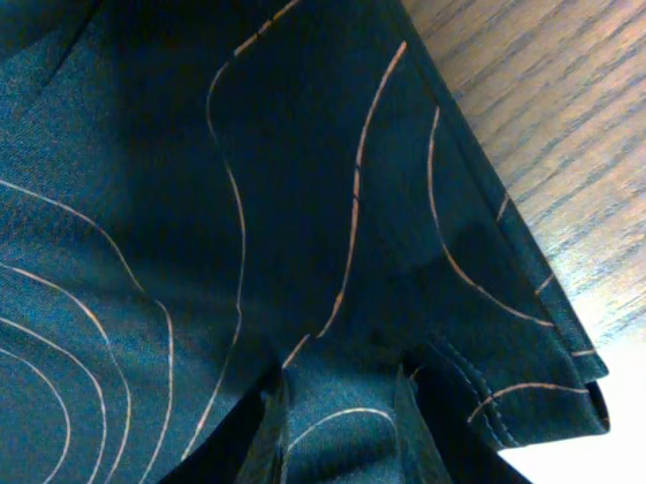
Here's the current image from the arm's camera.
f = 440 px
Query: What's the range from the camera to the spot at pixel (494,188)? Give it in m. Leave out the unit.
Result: 0.080
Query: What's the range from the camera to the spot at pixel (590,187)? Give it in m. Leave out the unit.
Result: 0.080
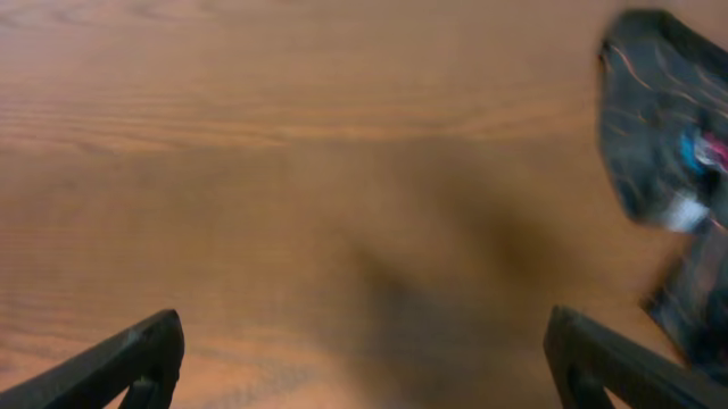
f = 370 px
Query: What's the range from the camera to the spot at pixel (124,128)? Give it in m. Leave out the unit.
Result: 0.340
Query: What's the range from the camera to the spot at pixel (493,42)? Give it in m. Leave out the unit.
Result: 0.365
